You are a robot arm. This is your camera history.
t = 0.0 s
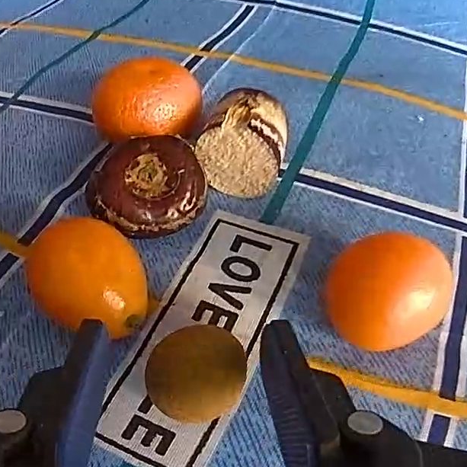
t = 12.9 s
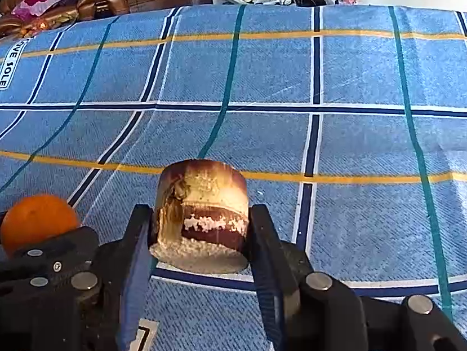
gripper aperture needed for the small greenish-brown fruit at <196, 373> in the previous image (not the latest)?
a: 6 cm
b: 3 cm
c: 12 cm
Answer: b: 3 cm
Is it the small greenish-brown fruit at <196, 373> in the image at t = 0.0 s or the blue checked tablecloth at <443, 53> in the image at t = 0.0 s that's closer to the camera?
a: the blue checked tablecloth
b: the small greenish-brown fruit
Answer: b: the small greenish-brown fruit
